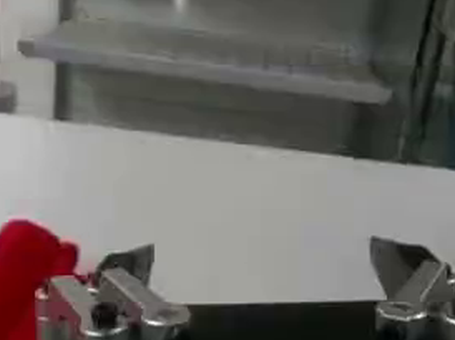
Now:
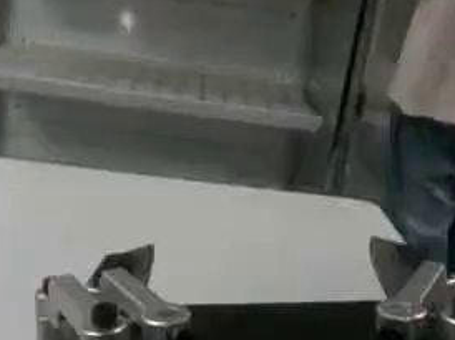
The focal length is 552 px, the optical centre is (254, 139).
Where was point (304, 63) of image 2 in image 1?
[372, 35]
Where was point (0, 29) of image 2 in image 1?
[66, 3]
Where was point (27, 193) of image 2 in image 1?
[109, 157]
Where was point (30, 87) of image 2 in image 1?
[95, 60]
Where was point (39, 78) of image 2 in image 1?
[105, 51]
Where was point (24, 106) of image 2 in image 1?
[89, 80]
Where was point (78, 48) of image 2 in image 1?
[141, 22]
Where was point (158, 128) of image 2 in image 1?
[220, 102]
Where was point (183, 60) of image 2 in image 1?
[245, 33]
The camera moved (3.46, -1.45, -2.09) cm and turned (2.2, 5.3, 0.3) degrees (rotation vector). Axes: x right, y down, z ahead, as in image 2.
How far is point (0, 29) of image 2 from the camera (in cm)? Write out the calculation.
In image 1: (66, 3)
Lens distortion: small
With the camera's turn undone = (66, 3) rotated by (-2.2, -5.3, -0.3) degrees = (8, 22)
Parallax in x = 8 - 0 = 8 px, too small to triangulate
Depth by eye: about 159.4 cm
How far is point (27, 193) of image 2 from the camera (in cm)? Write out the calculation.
In image 1: (109, 157)
Lens distortion: small
With the camera's turn undone = (109, 157) rotated by (-2.2, -5.3, -0.3) degrees = (53, 180)
Parallax in x = 53 - 27 = 26 px
Pixels from centre = 53 - 254 = -201 px
Depth = (focal length * move right - pixels from centre * move ahead) / parallax = (552 * 3.46 - (-201) * (-2.09)) / 26 = (1909.92 - 420.09) / 26 = 1489.83 / 26 = 57.3 cm
